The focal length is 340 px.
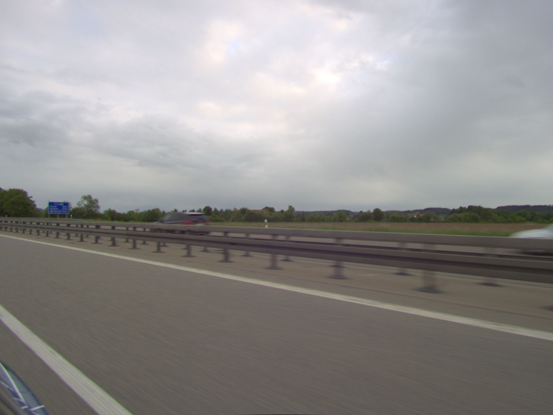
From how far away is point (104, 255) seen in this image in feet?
39.0

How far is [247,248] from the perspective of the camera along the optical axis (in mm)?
9282

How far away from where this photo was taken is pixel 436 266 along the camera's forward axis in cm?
596

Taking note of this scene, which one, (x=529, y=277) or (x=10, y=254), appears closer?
(x=529, y=277)

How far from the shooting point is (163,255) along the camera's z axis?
1192 centimetres

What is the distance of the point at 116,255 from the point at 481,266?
10.6m

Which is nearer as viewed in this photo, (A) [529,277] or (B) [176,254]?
(A) [529,277]

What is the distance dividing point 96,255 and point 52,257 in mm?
1277

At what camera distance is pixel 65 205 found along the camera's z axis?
78842 mm

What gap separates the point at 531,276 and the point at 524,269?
0.41 ft

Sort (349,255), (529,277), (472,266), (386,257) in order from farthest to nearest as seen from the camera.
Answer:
(349,255) > (386,257) > (472,266) > (529,277)

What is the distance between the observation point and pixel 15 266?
9642 mm

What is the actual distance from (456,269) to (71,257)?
11439 millimetres

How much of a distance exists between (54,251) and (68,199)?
76.5 meters

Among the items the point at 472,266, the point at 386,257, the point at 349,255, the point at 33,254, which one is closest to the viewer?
the point at 472,266

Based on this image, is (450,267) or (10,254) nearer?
(450,267)

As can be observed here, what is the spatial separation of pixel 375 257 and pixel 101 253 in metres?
9.94

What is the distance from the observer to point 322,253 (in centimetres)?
761

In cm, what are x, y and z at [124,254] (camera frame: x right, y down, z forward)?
(-527, 158, 1206)

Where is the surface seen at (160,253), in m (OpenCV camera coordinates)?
(-4.19, 1.61, 12.53)

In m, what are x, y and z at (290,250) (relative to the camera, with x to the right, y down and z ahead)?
(0.33, 0.99, 8.28)

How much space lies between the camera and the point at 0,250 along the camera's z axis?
13960 millimetres

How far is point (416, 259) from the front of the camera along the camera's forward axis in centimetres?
630
